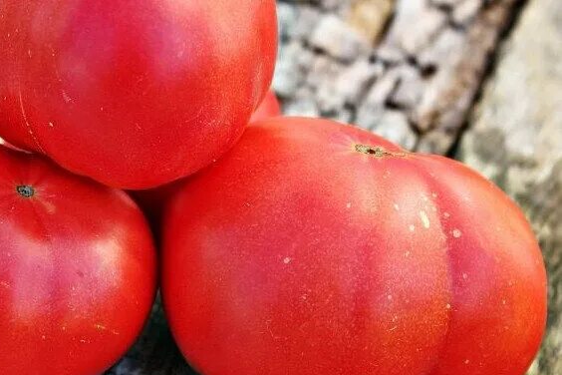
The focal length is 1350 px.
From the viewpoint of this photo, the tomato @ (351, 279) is 13.3 inches away.
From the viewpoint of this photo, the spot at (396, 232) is 13.5 inches away.
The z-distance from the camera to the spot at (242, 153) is 14.4 inches.
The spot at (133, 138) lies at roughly 13.2 inches from the camera.
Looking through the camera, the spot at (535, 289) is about 14.2 inches away.
